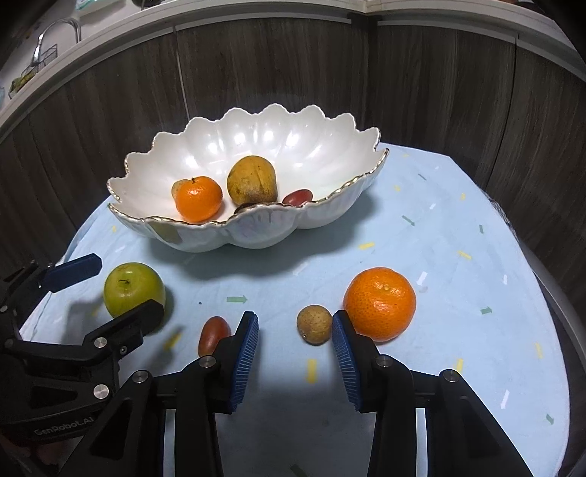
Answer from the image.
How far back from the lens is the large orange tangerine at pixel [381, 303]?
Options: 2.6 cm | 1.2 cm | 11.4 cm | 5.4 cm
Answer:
11.4 cm
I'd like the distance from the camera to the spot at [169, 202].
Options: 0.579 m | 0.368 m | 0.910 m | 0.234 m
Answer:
0.234 m
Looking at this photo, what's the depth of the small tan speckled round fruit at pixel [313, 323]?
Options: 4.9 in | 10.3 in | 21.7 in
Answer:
4.9 in
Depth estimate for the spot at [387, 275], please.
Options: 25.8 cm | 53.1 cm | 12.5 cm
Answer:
12.5 cm
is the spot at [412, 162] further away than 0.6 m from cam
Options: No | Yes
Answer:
No
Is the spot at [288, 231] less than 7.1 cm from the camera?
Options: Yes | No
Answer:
No
